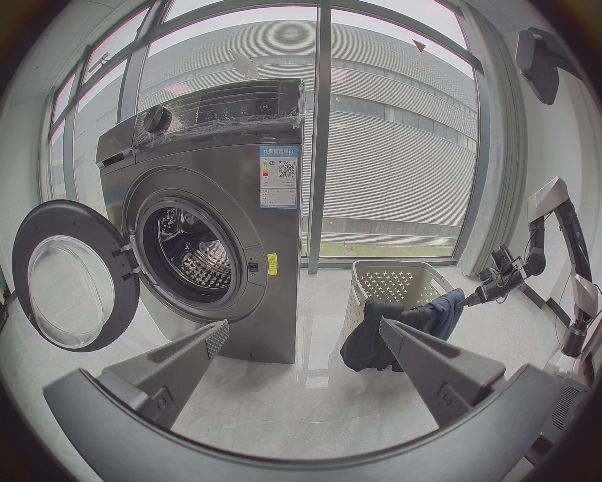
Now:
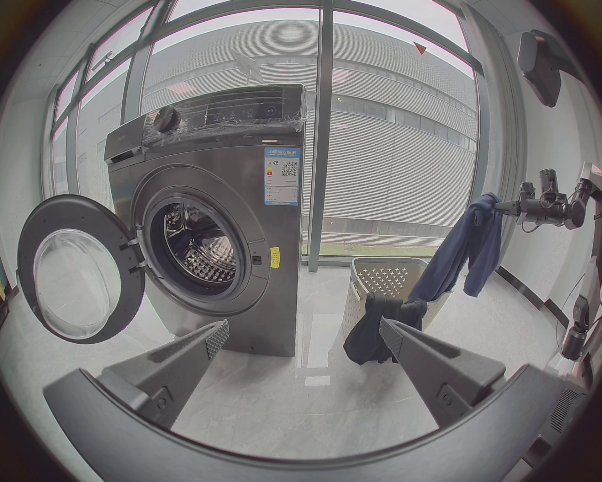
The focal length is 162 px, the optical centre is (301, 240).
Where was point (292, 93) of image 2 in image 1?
[288, 88]
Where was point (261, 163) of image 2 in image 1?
[256, 163]
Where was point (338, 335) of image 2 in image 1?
[339, 340]
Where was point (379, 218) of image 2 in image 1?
[379, 218]
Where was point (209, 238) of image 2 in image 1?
[206, 241]
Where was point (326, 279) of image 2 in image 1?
[326, 281]
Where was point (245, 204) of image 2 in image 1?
[240, 208]
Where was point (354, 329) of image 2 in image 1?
[352, 334]
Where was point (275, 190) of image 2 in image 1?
[272, 192]
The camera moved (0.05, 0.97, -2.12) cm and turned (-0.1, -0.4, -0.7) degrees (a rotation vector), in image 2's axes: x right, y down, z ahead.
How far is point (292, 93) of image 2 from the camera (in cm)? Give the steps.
Same point in image 1: (288, 88)
Lens distortion: too large to triangulate
Estimated depth ≈ 22.7 cm
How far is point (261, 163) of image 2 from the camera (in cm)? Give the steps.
Same point in image 1: (256, 163)
Lens distortion: too large to triangulate
Estimated depth ≈ 28.1 cm
